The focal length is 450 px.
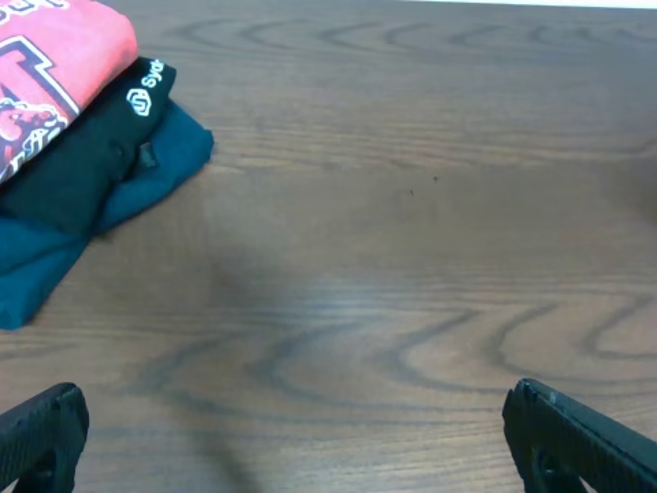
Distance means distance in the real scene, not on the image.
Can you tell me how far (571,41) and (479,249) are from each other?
453 millimetres

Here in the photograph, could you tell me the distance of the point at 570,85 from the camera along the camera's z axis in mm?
646

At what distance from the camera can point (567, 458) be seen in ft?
0.259

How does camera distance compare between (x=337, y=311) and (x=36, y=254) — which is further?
(x=337, y=311)

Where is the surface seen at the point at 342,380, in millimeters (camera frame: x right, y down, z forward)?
(11, 113, 377)

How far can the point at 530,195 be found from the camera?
52.4 cm

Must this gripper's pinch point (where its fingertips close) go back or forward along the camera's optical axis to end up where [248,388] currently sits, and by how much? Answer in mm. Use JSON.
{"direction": "forward", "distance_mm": 265}

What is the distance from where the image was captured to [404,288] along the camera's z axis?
0.433 m

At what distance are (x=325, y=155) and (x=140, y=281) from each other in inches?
9.57

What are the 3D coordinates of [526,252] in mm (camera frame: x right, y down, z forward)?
(205, 6, 478)

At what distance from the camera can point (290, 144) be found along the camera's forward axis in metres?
0.508

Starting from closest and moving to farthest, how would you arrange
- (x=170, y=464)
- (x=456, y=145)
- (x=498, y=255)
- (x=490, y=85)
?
1. (x=170, y=464)
2. (x=498, y=255)
3. (x=456, y=145)
4. (x=490, y=85)

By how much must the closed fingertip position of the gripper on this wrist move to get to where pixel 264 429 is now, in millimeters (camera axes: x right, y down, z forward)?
(-43, 110, 251)

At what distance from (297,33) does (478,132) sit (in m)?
0.283

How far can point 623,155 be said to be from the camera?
58.4 centimetres

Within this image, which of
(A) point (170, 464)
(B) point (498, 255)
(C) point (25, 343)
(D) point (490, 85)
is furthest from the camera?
(D) point (490, 85)

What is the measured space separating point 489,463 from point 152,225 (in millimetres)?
363

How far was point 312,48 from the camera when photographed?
0.608 metres

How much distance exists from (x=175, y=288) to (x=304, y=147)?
0.722ft

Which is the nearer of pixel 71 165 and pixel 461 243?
pixel 71 165

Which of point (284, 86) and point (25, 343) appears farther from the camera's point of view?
point (284, 86)

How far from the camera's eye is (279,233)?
44.3 centimetres

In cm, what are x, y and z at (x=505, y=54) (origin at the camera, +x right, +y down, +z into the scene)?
(25.7, -28.1, 66.5)

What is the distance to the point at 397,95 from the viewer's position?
1.910 ft

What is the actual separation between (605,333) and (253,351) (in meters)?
0.336

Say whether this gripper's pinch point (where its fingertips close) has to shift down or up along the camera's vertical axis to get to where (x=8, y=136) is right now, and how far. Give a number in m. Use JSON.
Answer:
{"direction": "up", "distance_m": 0.108}

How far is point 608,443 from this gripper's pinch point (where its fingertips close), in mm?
56
